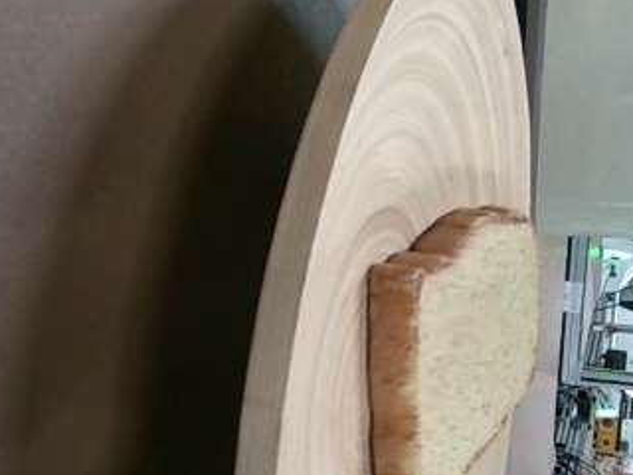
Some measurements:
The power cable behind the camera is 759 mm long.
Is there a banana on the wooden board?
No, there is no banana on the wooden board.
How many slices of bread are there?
One slice
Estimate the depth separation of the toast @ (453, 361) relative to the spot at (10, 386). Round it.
The gap is 15 cm.
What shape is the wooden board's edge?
The wooden board has a curved, rounded edge.
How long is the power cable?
759 mm
